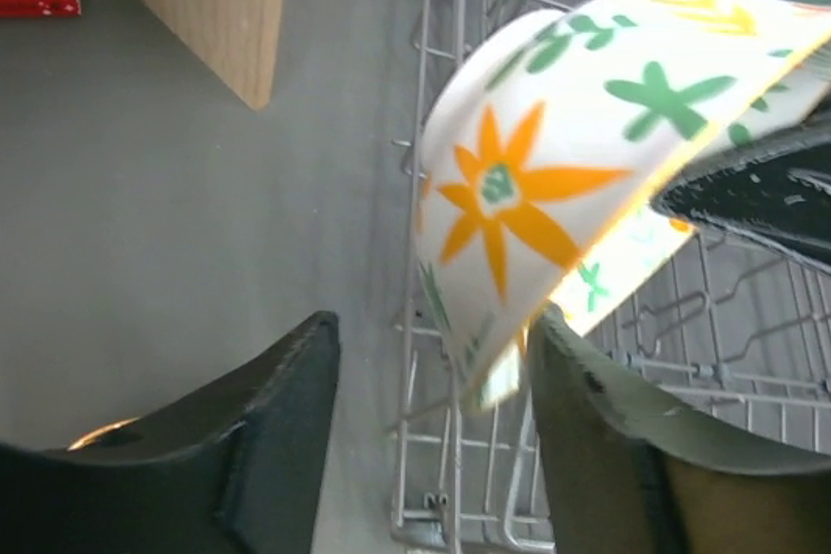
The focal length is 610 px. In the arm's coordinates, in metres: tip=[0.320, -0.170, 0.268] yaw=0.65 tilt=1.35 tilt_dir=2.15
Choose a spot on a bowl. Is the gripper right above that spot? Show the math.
Bowl: at (576, 183)
Where the gripper would land: (431, 324)
Offset right in the image ≈ 0.005 m
Offset up in the image ≈ 0.001 m
Image right, in the arm's axes = (cos(yaw), sin(yaw)) = (cos(0.65), sin(0.65)) = (0.796, 0.605)
Image up, in the arm's axes = (-sin(yaw), cos(yaw)) = (-0.605, 0.796)
Move = offset right × image right + offset up × image up = 0.005 × (0.796, 0.605) + 0.001 × (-0.605, 0.796) = (0.003, 0.004) m
Goal = tip + move = (0.320, -0.170) + (0.003, 0.004) = (0.323, -0.166) m
Distance to move = √(0.003² + 0.004²) = 0.005 m
Lined up (within 0.02 m)? 0.005 < 0.02, so yes
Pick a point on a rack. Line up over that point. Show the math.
Rack: at (435, 495)
Where the gripper would land: (431, 324)
Offset right in the image ≈ 0.080 m
Offset up in the image ≈ -0.019 m
Image right, in the arm's axes = (cos(yaw), sin(yaw)) = (cos(0.65), sin(0.65)) = (0.796, 0.605)
Image up, in the arm's axes = (-sin(yaw), cos(yaw)) = (-0.605, 0.796)
Move = offset right × image right + offset up × image up = 0.080 × (0.796, 0.605) + (-0.019) × (-0.605, 0.796) = (0.075, 0.033) m
Goal = tip + move = (0.320, -0.170) + (0.075, 0.033) = (0.395, -0.137) m
Distance to move = √(0.075² + 0.033²) = 0.082 m
Lined up before the move (within 0.02 m)? 0.082 ≥ 0.02, so no
